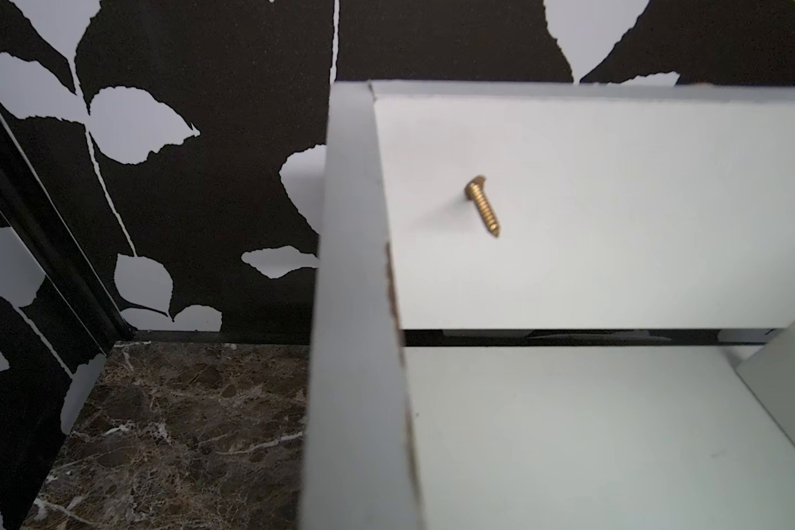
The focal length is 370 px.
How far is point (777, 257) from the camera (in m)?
0.130
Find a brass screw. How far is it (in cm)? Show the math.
Position in the image: (474, 189)
Edges: (473, 179), (488, 230)
Size in the image = √((488 - 473)² + (230 - 179)²) = 53 px
Physical size ≈ 1.5 cm
Distance = focal length · physical size / size in the image = 370 · 1.5 / 53 = 10.5 cm
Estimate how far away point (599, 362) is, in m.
0.169
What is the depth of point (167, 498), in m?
0.369
